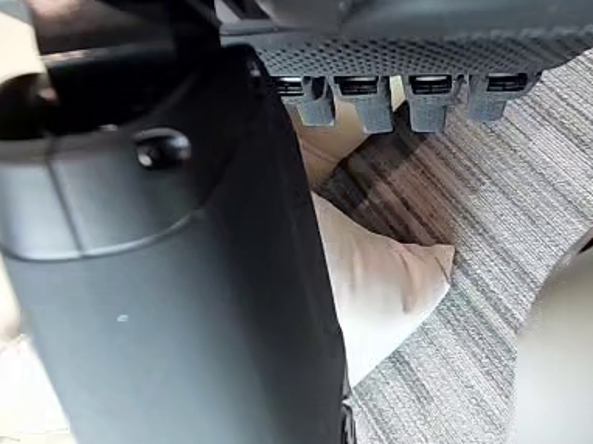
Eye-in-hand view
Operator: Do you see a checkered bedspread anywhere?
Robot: Nope
Operator: If I'm looking through this camera, how far away is the pale grey cushion at (374,277)?
Robot: 0.534 m
Operator: Looking at this photo, what's the depth of pixel (527,142)?
Robot: 0.553 m
Operator: Camera distance of pixel (289,371)?
Robot: 0.066 m
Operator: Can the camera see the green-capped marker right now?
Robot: Nope
